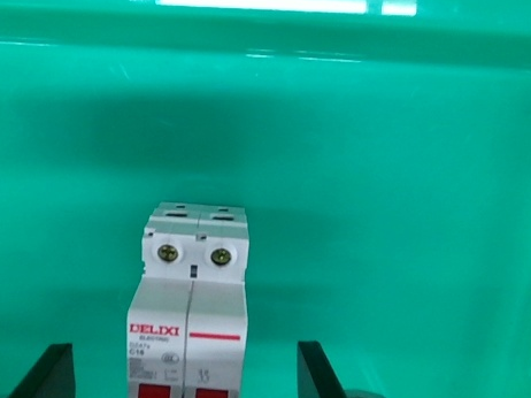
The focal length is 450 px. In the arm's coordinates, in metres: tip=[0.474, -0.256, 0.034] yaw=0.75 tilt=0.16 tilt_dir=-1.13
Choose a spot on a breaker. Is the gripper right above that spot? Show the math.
Breaker: at (186, 318)
Where the gripper would land: (185, 355)
Error right in the image: about 0.004 m
Error up in the image: about 0.028 m
Image right, in the arm's axes = (cos(yaw), sin(yaw)) = (cos(0.75), sin(0.75)) = (0.732, 0.682)
Image up, in the arm's axes = (-sin(yaw), cos(yaw)) = (-0.682, 0.732)
Move = error right * image right + error up * image up = 0.004 * (0.732, 0.682) + 0.028 * (-0.682, 0.732) = (-0.016, 0.023) m
Target = tip + move = (0.474, -0.256) + (-0.016, 0.023) = (0.458, -0.233) m
Distance to move = sqrt((-0.016)^2 + 0.023^2) = 0.028 m
Lined up (within 0.02 m)? 0.028 >= 0.02, so no
